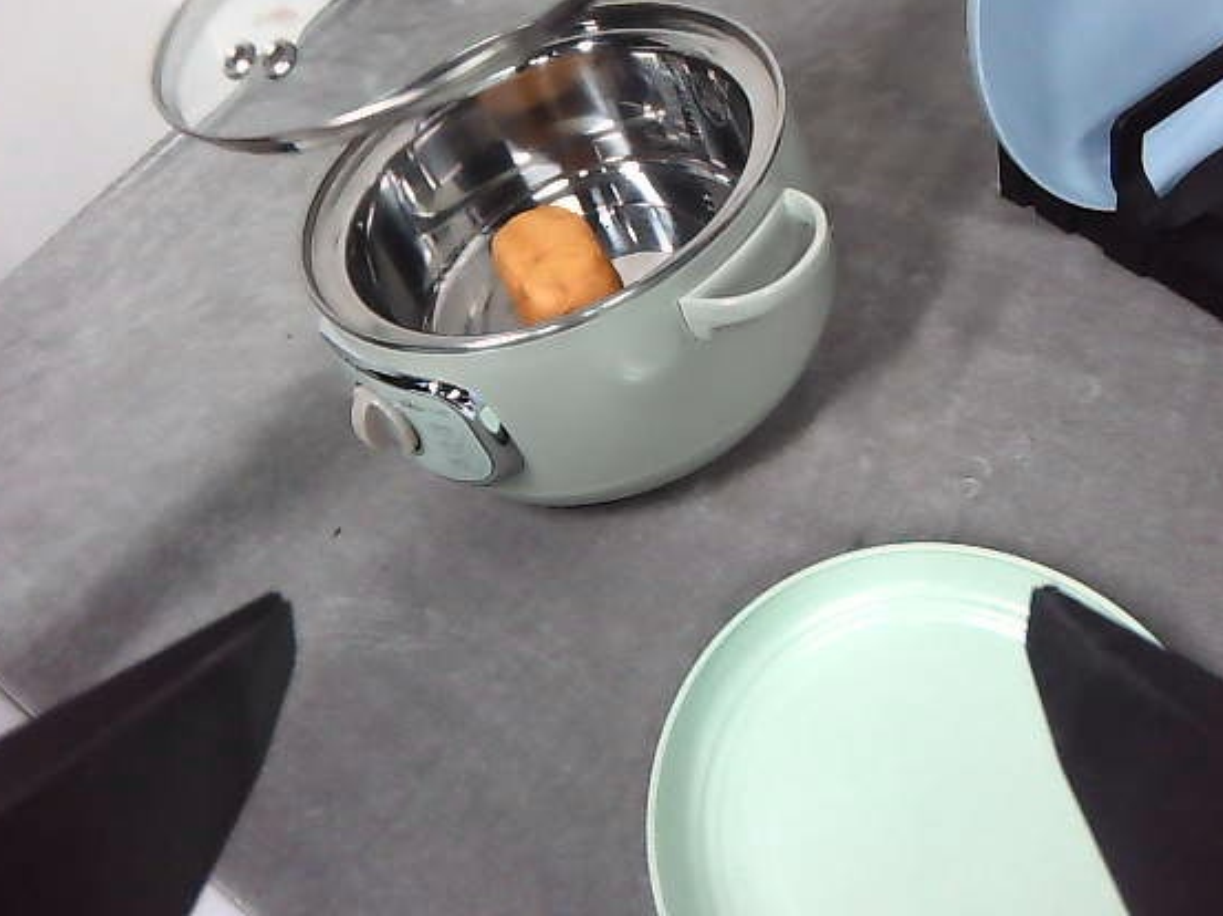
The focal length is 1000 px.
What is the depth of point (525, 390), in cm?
40.7
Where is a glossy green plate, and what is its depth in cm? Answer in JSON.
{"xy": [854, 755], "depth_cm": 37.8}
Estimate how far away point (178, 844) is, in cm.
8.9
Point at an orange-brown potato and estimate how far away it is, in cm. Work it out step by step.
Position in the image: (556, 268)
Edge pixels: (505, 284), (596, 238)
Size in the image = sqrt((596 - 505)**2 + (284 - 238)**2) = 102 px
Actual size ~ 4.9 cm
Distance from the camera = focal length * actual size / size in the image = 1000 * 4.9 / 102 = 48.0 cm
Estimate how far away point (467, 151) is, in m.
0.533
